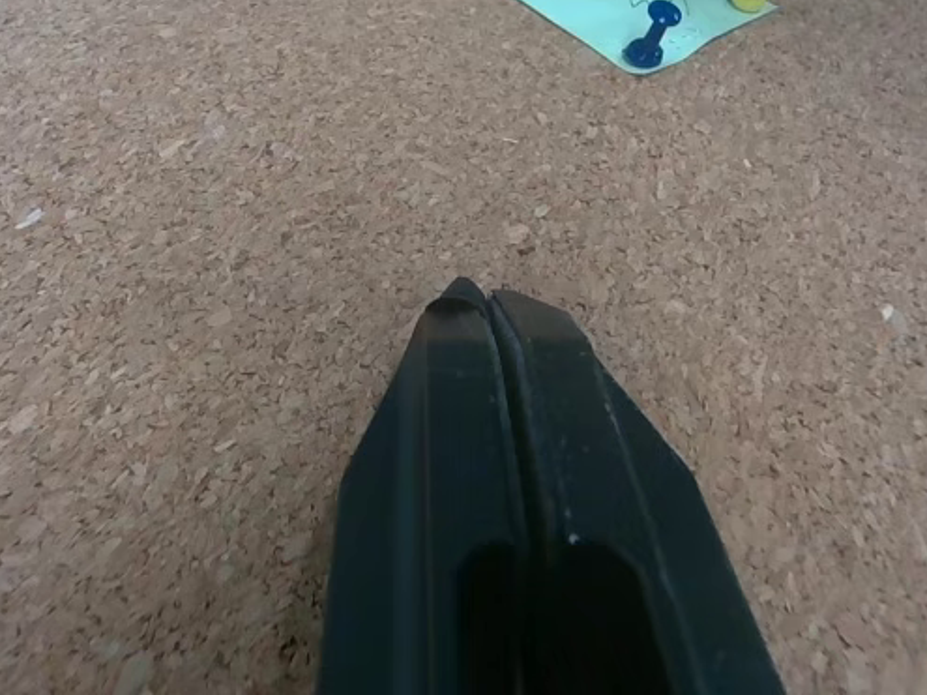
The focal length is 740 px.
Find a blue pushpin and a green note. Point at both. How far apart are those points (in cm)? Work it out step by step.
Blue pushpin: at (641, 53), depth ≈ 15.2 cm
Green note: at (600, 0), depth ≈ 16.7 cm
Gap across the image ≈ 1.7 cm
Depth gap = 16.7 - 15.2 = 1.5 cm
Straight-line distance = √(gap across the image² + depth gap²) = √(1.7² + 1.5²) = 2.3 cm
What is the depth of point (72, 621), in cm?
8.1
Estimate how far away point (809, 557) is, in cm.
9.0
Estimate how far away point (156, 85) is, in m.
0.14
